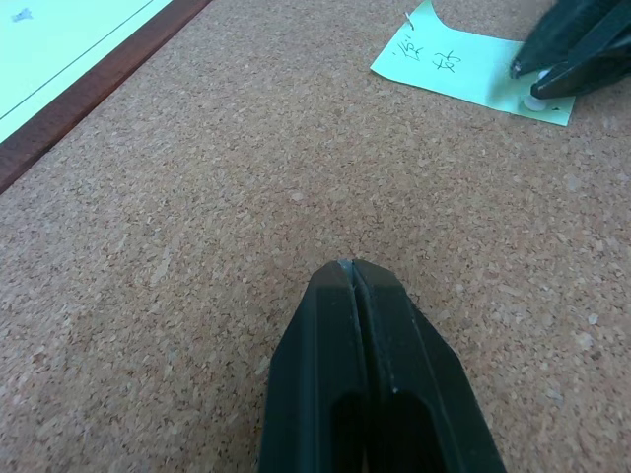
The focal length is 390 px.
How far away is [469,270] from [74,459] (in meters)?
0.104

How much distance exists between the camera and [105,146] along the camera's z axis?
0.465 ft

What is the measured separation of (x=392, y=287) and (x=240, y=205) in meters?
0.059

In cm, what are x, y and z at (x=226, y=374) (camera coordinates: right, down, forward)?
(-2.1, 3.2, 9.3)

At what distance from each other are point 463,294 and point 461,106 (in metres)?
0.079

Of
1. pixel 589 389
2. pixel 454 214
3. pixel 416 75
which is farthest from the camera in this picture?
pixel 416 75

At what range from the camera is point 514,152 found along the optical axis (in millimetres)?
130

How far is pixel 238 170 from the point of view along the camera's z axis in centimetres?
13.1

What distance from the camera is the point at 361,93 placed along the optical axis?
0.497 ft

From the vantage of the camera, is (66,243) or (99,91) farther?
(99,91)

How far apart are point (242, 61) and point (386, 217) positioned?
10.3 centimetres

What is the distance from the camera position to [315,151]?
0.440 ft

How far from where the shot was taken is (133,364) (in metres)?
0.095

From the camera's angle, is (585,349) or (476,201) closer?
(585,349)

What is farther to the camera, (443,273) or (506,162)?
(506,162)

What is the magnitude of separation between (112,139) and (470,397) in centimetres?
14.4

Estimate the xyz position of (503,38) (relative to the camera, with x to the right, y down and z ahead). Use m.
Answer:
(0.084, -0.089, 0.170)

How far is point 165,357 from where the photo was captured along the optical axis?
0.096 meters

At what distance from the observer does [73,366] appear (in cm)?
9.6

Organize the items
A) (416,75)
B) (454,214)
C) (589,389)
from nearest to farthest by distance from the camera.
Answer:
(589,389) → (454,214) → (416,75)

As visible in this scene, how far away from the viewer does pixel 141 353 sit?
0.097 meters

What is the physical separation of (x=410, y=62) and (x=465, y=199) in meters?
0.076

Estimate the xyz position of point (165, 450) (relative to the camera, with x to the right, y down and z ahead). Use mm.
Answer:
(-33, 46, 84)
